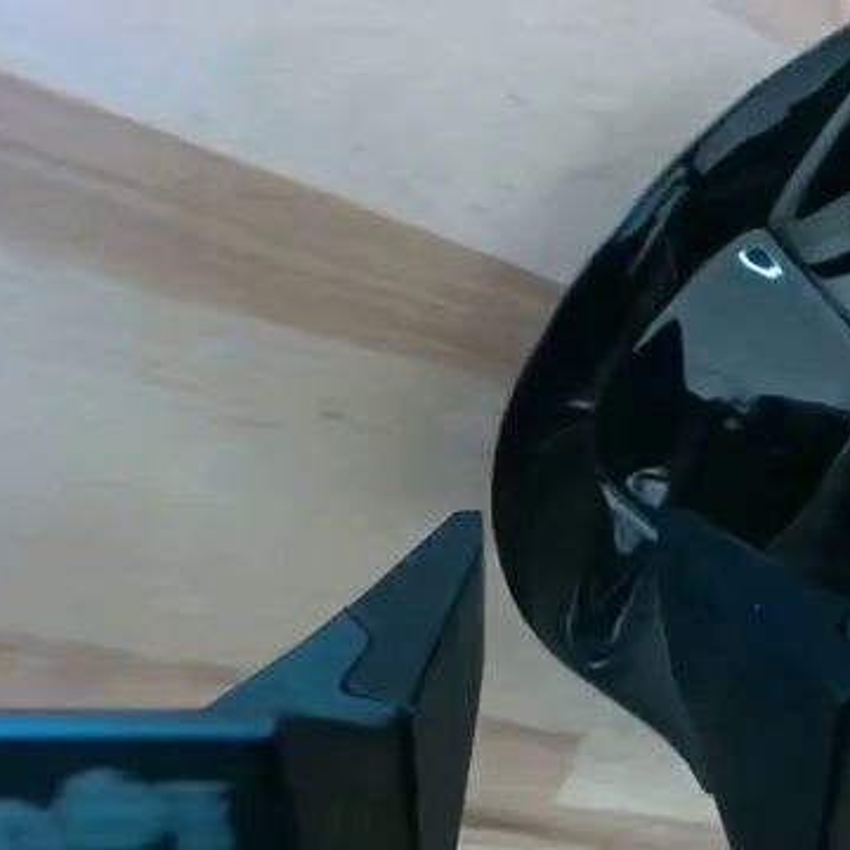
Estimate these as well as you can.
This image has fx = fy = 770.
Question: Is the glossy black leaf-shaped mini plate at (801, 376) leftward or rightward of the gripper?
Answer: Right

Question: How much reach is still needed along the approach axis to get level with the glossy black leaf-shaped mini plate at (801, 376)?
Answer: 0.9 cm

